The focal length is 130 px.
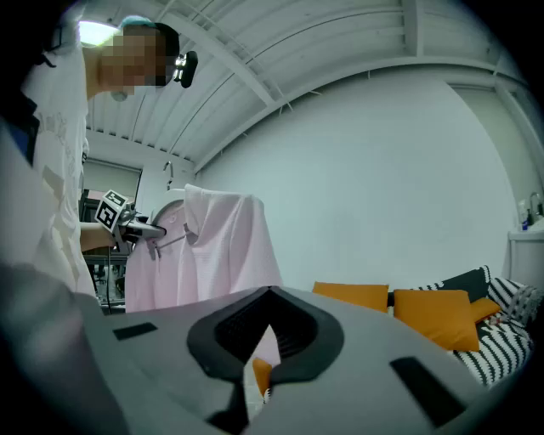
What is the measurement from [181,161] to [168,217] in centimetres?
238.9

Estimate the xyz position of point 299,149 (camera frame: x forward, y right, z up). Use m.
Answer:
(1.101, 0.257, 0.656)

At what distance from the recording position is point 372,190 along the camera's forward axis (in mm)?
754

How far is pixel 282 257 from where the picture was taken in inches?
41.96

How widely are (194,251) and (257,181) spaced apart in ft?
3.873

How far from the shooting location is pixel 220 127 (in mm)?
1516

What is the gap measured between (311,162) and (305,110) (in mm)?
668

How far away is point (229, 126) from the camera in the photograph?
4.954ft

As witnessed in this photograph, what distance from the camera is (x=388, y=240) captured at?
0.667 meters

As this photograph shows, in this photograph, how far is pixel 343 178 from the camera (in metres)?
0.872

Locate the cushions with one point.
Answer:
(442, 315)

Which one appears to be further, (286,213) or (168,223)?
(286,213)

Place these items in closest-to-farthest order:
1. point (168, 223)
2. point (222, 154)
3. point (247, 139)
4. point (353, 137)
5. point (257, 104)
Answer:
point (168, 223)
point (353, 137)
point (257, 104)
point (247, 139)
point (222, 154)

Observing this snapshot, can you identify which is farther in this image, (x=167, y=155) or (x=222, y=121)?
(x=167, y=155)

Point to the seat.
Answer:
[502, 340]

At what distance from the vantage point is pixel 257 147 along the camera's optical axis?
1409 mm

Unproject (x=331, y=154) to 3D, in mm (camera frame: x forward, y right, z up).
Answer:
(937, 483, 535)

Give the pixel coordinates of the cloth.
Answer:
[213, 245]

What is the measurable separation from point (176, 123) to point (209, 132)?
517 mm

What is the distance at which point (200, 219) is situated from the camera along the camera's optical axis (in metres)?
0.252
